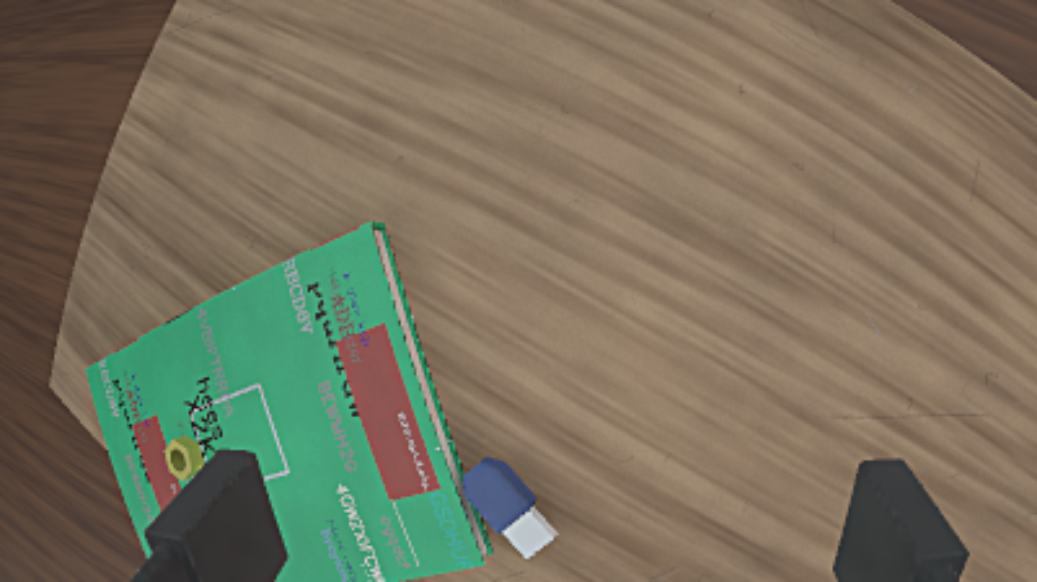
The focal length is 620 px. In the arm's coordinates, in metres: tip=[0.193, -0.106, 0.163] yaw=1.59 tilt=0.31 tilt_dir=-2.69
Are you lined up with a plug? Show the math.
Plug: pixel (508, 505)
Going straight down, the gripper lands at: (621, 402)
Offset right in the image ~ -0.037 m
Offset up in the image ~ -0.034 m
Image right, in the arm's axes = (cos(yaw), sin(yaw)) = (cos(1.59), sin(1.59)) = (-0.019, 1.000)
Image up, in the arm's axes = (-sin(yaw), cos(yaw)) = (-1.000, -0.019)
Move = offset right * image right + offset up * image up = -0.037 * (-0.019, 1.000) + (-0.034) * (-1.000, -0.019) = (0.035, -0.036) m
Target = tip + move = (0.193, -0.106) + (0.035, -0.036) = (0.228, -0.142) m
Distance to move = sqrt(0.035**2 + (-0.036)**2) = 0.050 m
Lined up (within 0.02 m)? 0.050 >= 0.02, so no
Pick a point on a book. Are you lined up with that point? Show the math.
Book: pixel (309, 415)
Going straight down, the gripper lands at: (621, 402)
Offset right in the image ~ -0.116 m
Offset up in the image ~ -0.007 m
Image right, in the arm's axes = (cos(yaw), sin(yaw)) = (cos(1.59), sin(1.59)) = (-0.019, 1.000)
Image up, in the arm's axes = (-sin(yaw), cos(yaw)) = (-1.000, -0.019)
Move = offset right * image right + offset up * image up = -0.116 * (-0.019, 1.000) + (-0.007) * (-1.000, -0.019) = (0.009, -0.116) m
Target = tip + move = (0.193, -0.106) + (0.009, -0.116) = (0.202, -0.222) m
Distance to move = sqrt(0.009**2 + (-0.116)**2) = 0.116 m
Lined up (within 0.02 m)? 0.116 >= 0.02, so no
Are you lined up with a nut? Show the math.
Nut: pixel (179, 461)
Going straight down, the gripper lands at: (621, 402)
Offset right in the image ~ -0.192 m
Offset up in the image ~ -0.032 m
Image right, in the arm's axes = (cos(yaw), sin(yaw)) = (cos(1.59), sin(1.59)) = (-0.019, 1.000)
Image up, in the arm's axes = (-sin(yaw), cos(yaw)) = (-1.000, -0.019)
Move = offset right * image right + offset up * image up = -0.192 * (-0.019, 1.000) + (-0.032) * (-1.000, -0.019) = (0.036, -0.191) m
Target = tip + move = (0.193, -0.106) + (0.036, -0.191) = (0.229, -0.297) m
Distance to move = sqrt(0.036**2 + (-0.191)**2) = 0.194 m
Lined up (within 0.02 m)? 0.194 >= 0.02, so no
